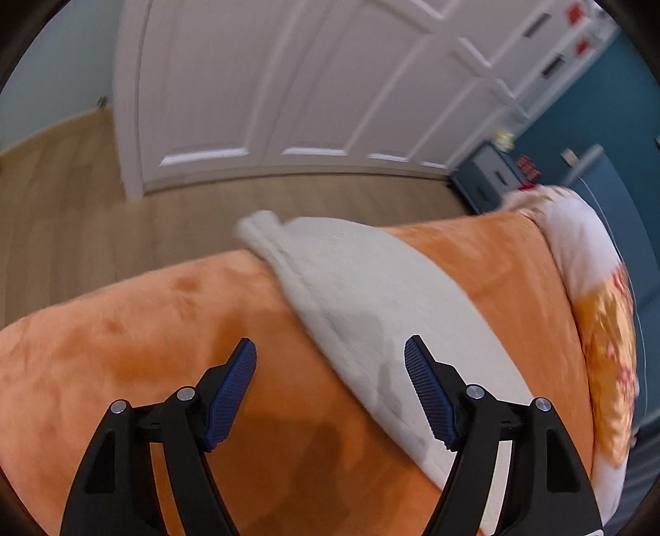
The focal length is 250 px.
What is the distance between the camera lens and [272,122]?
2.097ft

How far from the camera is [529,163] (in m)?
1.172

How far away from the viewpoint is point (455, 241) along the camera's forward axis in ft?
0.847

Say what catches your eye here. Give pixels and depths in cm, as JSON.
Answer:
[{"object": "grey nightstand", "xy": [486, 172], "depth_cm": 121.8}, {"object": "cardigan", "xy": [363, 297], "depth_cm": 16.4}, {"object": "orange bedspread", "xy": [135, 350], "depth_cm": 9.8}]

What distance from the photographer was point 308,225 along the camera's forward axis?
7.22 inches

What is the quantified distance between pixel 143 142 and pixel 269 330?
694 mm

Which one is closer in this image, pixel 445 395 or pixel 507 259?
pixel 445 395

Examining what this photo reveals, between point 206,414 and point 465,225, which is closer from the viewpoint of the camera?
point 206,414

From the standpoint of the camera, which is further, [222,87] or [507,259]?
[222,87]

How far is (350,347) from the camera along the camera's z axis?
14.4cm

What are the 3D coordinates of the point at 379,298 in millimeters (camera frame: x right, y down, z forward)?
(31, 14, 168)

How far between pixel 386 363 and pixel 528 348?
25.6cm

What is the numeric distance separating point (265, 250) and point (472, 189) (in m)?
1.546

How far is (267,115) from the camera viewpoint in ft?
2.000

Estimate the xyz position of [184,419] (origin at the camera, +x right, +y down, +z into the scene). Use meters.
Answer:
(-0.043, 0.042, 0.057)

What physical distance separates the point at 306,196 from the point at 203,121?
46.5 cm

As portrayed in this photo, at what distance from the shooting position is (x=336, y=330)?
14.7 centimetres

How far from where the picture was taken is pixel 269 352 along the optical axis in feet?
0.423
